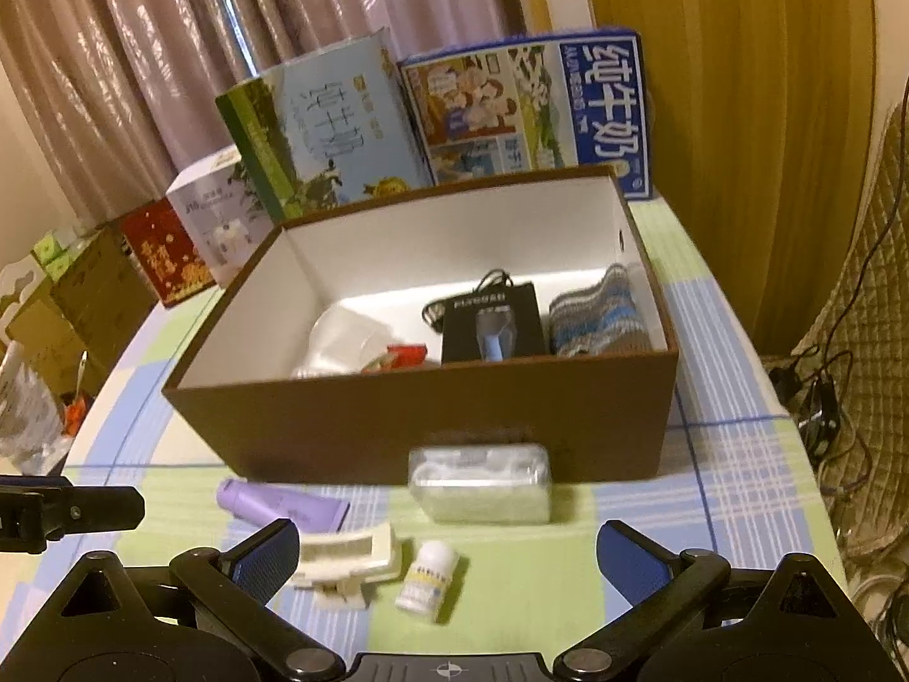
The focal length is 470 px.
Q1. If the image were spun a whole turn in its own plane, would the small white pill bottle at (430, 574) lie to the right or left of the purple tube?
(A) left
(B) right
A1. (B) right

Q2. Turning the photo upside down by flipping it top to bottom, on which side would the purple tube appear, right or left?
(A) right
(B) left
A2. (B) left

